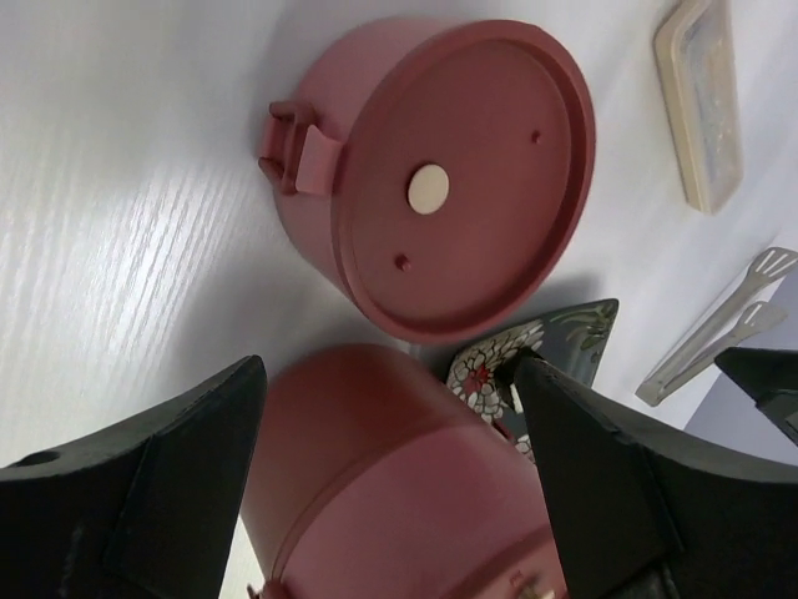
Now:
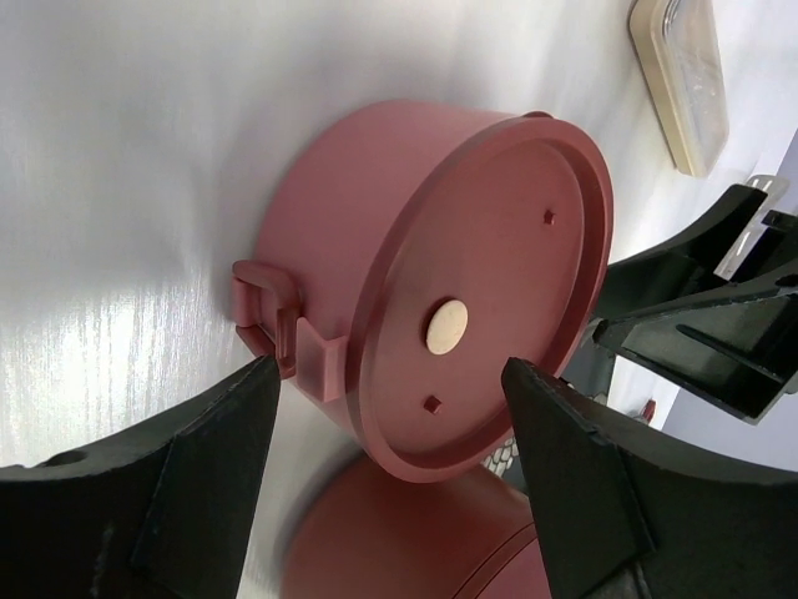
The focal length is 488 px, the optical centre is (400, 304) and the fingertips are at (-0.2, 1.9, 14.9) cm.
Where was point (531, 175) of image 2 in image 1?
[523, 85]
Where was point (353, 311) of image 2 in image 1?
[351, 126]
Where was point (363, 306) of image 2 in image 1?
[359, 125]
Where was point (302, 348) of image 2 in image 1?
[306, 151]
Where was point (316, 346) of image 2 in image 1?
[317, 141]
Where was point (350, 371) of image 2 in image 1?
[339, 174]
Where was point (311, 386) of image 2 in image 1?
[304, 181]
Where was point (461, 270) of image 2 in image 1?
[449, 142]
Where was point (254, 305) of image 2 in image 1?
[279, 140]
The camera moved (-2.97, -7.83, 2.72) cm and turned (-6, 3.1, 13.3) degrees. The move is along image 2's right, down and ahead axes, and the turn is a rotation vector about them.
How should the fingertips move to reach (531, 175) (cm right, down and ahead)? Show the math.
In image 1: (523, 85)
Lens distortion: small
Corrected for the turn = (523, 85) rotated by (6, -3.1, -13.3) degrees = (440, 2)
Disparity in y = 2 − 175 = -173 px
Pixels from centre = 2 − 304 = -302 px
Depth = (focal length × move down − pixels from centre × move ahead) / disparity = (488 × (-7.83) − (-302) × 2.72) / (-173) = (-3821.04 − (-821.44)) / (-173) = -2999.6 / (-173) = 17.3 cm
Right of the camera = (x − centre x) × depth / focal length = (531 − 400) × 17.3 / 488 = 4.6 cm
Down from the camera = (y − centre y) × depth / focal length = (175 − 304) × 17.3 / 488 = -4.6 cm
Offset = (right, down, depth) − fingertips = (4.6, -4.6, 17.3) − (-0.2, 1.9, 14.9) = (4.8, -6.5, 2.4) cm
Would the fingertips close on that exact spot? no
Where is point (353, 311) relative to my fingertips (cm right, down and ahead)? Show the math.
In image 1: (351, 126)
Lens distortion: small
Corrected for the turn = (351, 126) rotated by (6, -3.1, -13.3) degrees = (274, 84)
Disparity in y = 84 − 311 = -227 px
Pixels from centre = 84 − 304 = -220 px
Depth = (focal length × move down − pixels from centre × move ahead) / disparity = (488 × (-7.83) − (-220) × 2.72) / (-227) = (-3821.04 − (-598.4)) / (-227) = -3222.64 / (-227) = 14.2 cm
Right of the camera = (x − centre x) × depth / focal length = (353 − 400) × 14.2 / 488 = -1.4 cm
Down from the camera = (y − centre y) × depth / focal length = (311 − 304) × 14.2 / 488 = 0.2 cm
Offset = (right, down, depth) − fingertips = (-1.4, 0.2, 14.2) − (-0.2, 1.9, 14.9) = (-1.2, -1.7, -0.7) cm
Would the fingertips close on that exact spot? maybe
